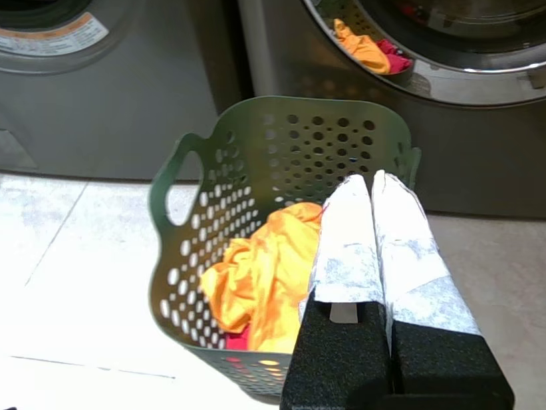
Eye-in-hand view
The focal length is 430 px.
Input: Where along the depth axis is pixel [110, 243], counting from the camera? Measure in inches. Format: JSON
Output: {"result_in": 35.9}
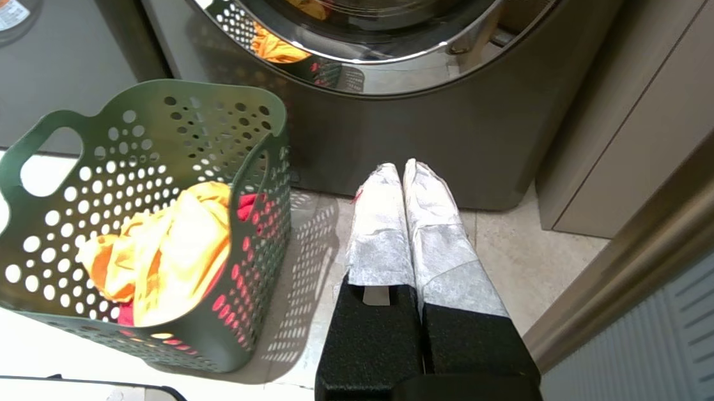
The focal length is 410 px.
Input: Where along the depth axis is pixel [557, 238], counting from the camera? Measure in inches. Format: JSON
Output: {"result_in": 33.0}
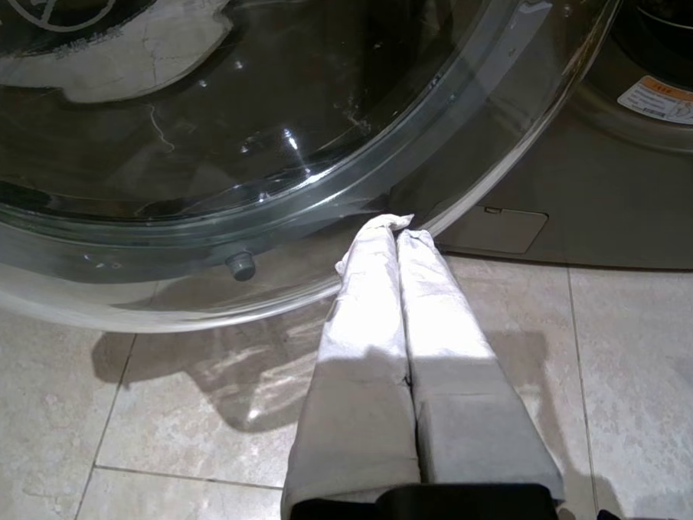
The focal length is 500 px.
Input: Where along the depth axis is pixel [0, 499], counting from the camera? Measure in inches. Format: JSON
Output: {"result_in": 25.0}
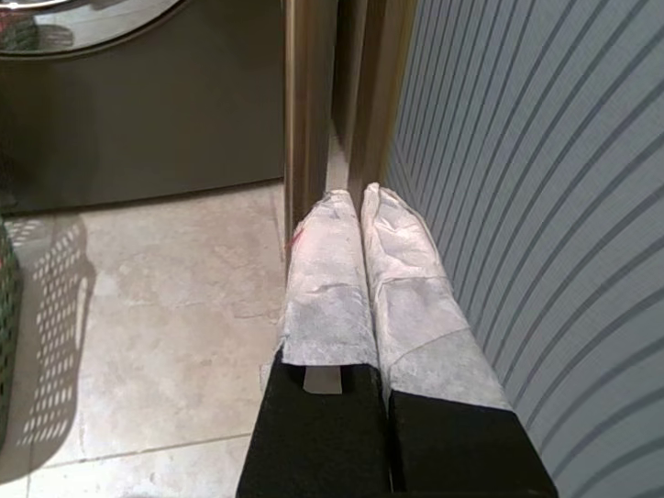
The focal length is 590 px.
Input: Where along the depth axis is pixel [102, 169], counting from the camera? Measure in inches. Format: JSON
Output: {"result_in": 32.7}
